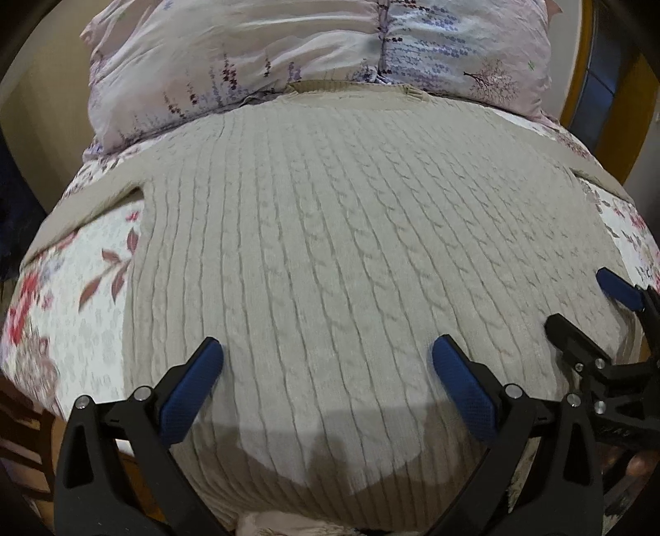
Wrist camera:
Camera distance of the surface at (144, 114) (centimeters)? Depth: 26.1 centimeters.
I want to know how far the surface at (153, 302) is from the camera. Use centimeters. The depth is 12.6 centimeters.
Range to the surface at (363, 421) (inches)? Around 3.6 inches.
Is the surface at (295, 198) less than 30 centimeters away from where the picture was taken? yes
